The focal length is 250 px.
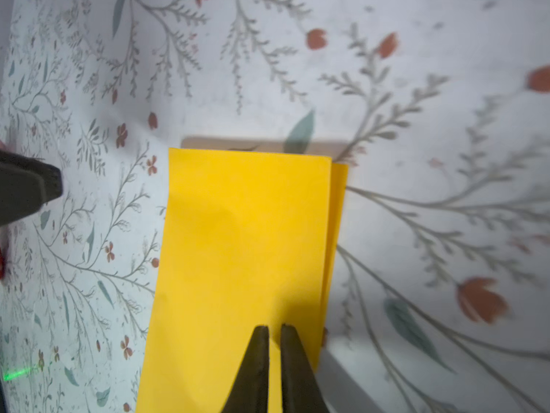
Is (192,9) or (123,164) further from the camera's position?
(123,164)

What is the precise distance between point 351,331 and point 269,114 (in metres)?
0.085

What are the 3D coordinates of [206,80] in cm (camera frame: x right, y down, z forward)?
(-3.5, -6.1, 12.7)

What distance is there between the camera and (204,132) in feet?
0.417

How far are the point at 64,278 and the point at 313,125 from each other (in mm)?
260

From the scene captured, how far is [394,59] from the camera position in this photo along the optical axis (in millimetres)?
78

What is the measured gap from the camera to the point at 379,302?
0.266ft

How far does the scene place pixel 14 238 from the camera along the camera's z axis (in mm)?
319

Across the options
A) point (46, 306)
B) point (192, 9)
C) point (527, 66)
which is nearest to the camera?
point (527, 66)

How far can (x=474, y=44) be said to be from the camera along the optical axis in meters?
0.067

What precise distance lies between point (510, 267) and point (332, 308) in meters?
0.052

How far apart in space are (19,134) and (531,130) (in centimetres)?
47.6

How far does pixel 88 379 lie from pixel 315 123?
0.814 ft

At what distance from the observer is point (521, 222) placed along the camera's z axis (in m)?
0.062

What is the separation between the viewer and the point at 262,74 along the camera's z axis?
10.7cm

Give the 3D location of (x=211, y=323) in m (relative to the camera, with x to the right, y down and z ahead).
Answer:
(-0.031, 0.053, 0.120)

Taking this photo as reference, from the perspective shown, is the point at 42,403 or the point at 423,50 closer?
the point at 423,50

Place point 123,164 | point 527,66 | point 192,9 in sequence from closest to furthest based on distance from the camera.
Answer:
1. point 527,66
2. point 192,9
3. point 123,164

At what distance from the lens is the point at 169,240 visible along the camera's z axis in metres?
0.136

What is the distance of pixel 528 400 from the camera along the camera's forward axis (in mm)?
62

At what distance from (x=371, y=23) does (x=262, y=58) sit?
0.046 metres

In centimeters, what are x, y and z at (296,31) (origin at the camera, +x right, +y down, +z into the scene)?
(0.9, -6.7, 9.8)

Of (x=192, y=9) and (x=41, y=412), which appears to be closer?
(x=192, y=9)
